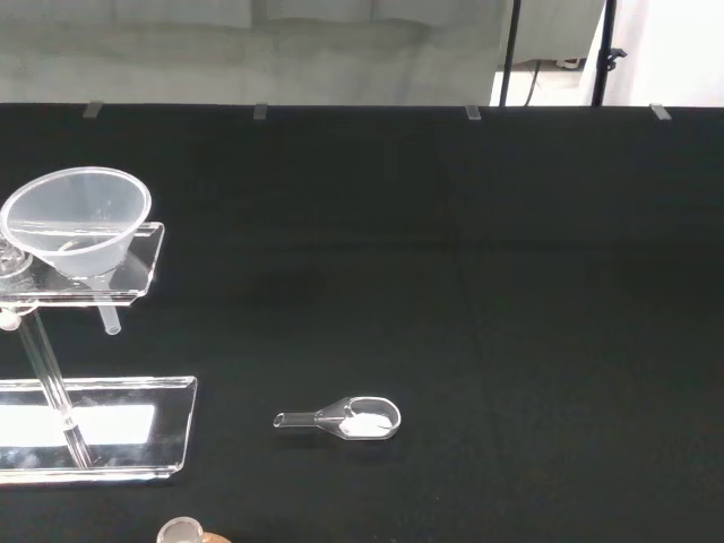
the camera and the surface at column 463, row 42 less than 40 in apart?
no

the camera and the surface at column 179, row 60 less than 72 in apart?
yes

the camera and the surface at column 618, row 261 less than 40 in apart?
yes

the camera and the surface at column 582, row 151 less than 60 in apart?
yes

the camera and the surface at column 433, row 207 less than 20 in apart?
no

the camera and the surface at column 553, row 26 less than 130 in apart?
yes

